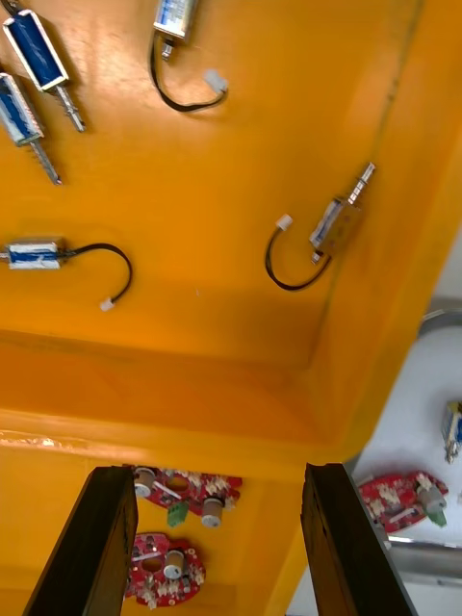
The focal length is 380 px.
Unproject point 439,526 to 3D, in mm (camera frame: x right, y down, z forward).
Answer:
(179, 187, 307)

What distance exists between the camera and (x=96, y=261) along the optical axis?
0.753 ft

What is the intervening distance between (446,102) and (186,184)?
4.97 inches

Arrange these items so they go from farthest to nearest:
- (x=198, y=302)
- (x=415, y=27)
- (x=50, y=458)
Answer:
(x=50, y=458), (x=198, y=302), (x=415, y=27)

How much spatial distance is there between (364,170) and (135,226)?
0.430 feet

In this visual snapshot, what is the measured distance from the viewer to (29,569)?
0.361 metres

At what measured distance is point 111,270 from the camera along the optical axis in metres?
0.232

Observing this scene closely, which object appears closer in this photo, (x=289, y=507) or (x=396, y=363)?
(x=396, y=363)

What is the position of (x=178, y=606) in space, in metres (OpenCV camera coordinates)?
(-0.043, 0.308, 0.373)

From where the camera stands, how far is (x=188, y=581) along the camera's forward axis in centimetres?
34.6

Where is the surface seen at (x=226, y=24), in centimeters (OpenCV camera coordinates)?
(0.2, -13.1, 17.9)

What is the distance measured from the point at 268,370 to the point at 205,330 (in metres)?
0.052

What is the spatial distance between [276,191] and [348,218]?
0.042m

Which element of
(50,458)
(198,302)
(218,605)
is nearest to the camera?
(198,302)

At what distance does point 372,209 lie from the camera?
202 mm

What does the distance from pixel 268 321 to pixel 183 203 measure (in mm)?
93

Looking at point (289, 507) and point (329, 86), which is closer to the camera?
point (329, 86)

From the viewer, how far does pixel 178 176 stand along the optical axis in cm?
20.9

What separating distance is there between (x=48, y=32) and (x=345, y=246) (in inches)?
7.46

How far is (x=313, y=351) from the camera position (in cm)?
25.7

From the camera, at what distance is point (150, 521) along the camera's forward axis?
0.329 meters

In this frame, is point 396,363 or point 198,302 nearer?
point 396,363

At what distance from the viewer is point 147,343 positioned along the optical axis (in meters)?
0.253
